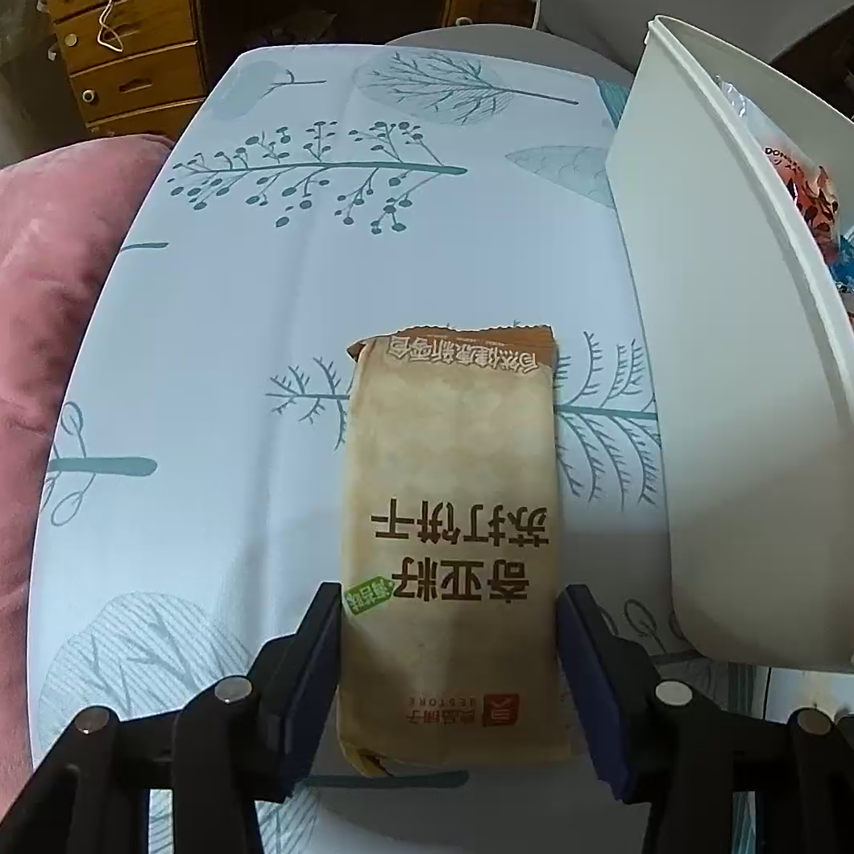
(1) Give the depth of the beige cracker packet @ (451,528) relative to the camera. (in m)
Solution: The depth is 0.121 m.
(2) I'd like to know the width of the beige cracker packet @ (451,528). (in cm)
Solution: 5.4 cm
